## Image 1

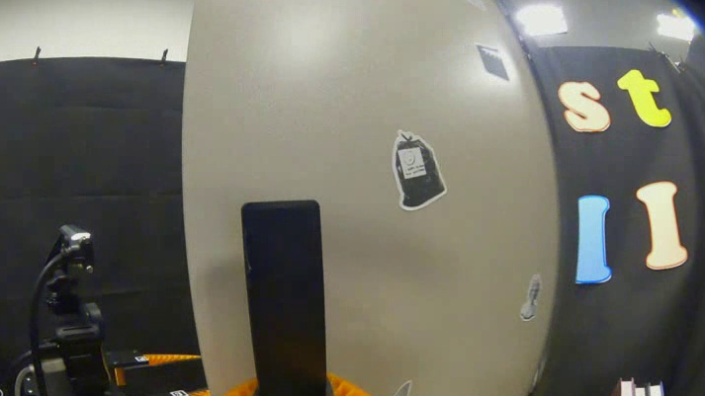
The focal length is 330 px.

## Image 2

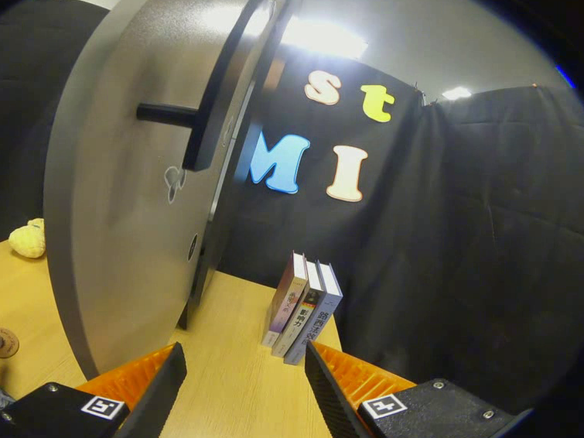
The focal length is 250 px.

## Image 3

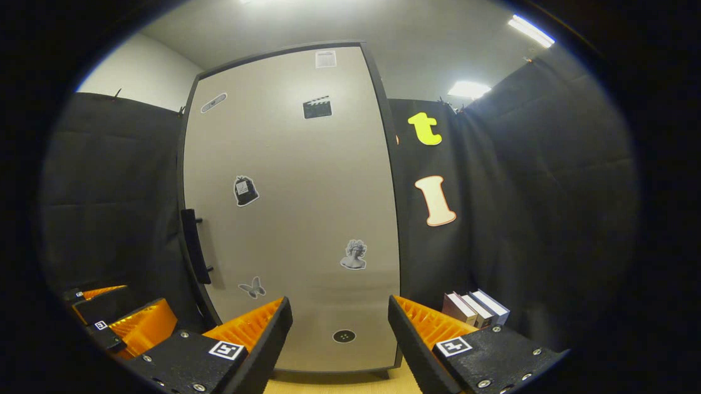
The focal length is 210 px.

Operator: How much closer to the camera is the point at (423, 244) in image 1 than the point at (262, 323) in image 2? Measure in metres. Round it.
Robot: 0.44
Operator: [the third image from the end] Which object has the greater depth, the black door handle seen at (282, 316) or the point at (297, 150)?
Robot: point at (297, 150)
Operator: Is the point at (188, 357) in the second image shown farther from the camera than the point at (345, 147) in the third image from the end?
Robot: yes
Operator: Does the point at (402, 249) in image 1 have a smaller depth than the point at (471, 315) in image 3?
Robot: yes
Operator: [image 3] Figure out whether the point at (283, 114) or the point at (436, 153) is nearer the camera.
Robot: point at (283, 114)
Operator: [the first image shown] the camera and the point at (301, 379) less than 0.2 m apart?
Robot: yes
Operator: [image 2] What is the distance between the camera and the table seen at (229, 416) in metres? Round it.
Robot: 0.29
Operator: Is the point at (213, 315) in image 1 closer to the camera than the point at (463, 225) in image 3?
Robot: yes
